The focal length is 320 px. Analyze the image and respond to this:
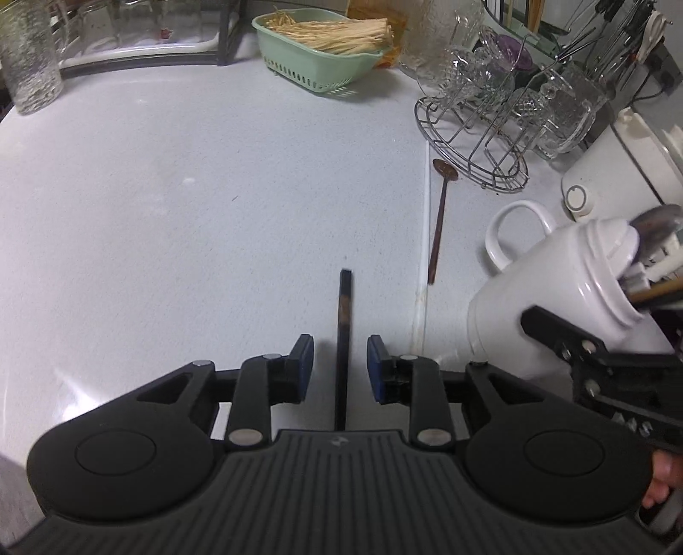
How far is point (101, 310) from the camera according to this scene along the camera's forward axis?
16.7cm

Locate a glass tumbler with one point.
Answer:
(30, 60)

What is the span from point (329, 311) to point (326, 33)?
284 millimetres

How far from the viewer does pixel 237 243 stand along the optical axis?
214 millimetres

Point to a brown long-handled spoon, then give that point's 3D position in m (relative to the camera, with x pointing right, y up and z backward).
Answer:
(440, 218), at (0.090, 0.047, -0.275)

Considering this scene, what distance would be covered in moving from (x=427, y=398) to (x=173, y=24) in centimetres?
44.7

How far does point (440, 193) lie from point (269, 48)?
236 millimetres

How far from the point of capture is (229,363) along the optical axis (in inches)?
7.03

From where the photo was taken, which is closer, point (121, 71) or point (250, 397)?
point (250, 397)

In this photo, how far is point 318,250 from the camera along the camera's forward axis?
0.751 ft

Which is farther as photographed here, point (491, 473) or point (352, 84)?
point (352, 84)

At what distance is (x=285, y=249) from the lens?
222mm

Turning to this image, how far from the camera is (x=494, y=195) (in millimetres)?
316

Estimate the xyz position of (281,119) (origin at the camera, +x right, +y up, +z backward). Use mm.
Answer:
(-55, 145, -281)

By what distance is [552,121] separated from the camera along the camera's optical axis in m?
0.312

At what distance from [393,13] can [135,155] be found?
0.349m

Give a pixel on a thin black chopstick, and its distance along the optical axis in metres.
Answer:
(344, 325), 0.207 metres

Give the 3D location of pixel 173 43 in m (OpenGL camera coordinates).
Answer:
(-0.199, 0.271, -0.273)

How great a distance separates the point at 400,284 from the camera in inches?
9.22

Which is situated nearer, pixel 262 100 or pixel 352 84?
pixel 262 100

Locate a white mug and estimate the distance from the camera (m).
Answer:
(517,231), 0.301 m
